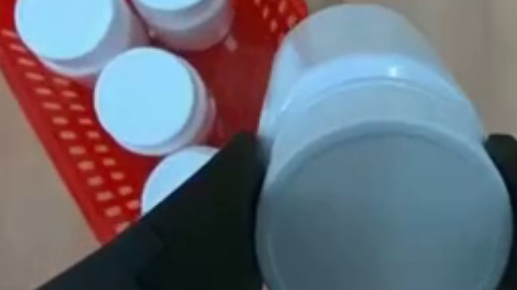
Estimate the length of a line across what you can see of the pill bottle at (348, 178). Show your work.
Actual size ≈ 3.1 cm
Edges: (264, 178), (501, 178)
Apparent size = 501 - 264 = 237 px
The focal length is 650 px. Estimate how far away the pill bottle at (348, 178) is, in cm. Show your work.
Distance = focal length · actual size / apparent size = 650 · 3.1 / 237 = 8.5 cm
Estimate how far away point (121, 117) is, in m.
0.229
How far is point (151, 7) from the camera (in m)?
0.239
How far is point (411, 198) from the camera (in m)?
0.083
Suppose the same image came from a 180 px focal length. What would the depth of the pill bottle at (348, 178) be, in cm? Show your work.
Distance = focal length · actual size / apparent size = 180 · 3.1 / 237 = 2.4 cm
